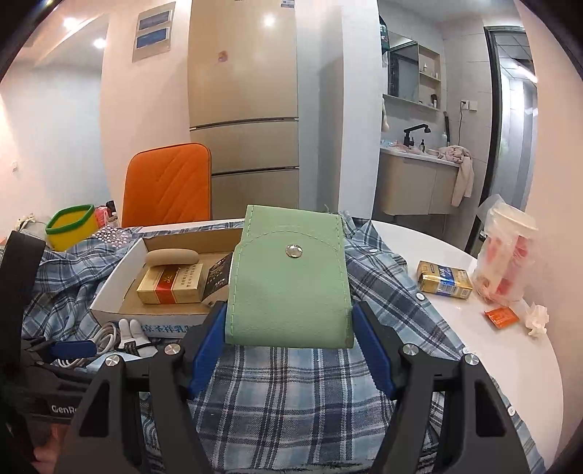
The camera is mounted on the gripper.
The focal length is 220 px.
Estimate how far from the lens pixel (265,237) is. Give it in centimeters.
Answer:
14.6 cm
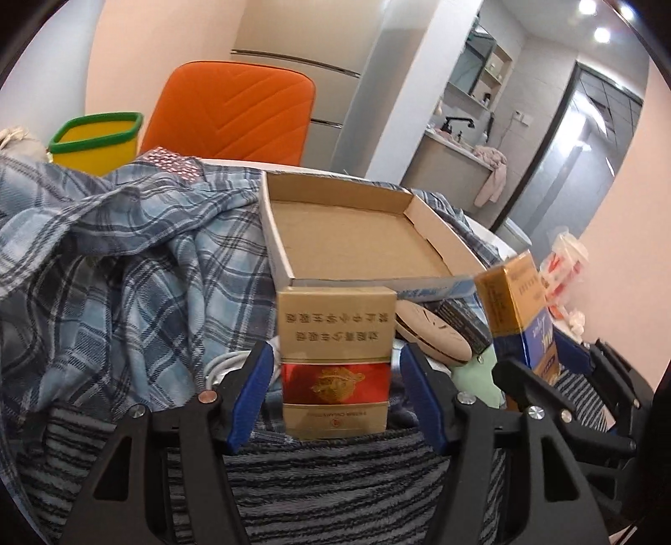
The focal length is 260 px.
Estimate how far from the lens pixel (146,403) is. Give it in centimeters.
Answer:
10.6 cm
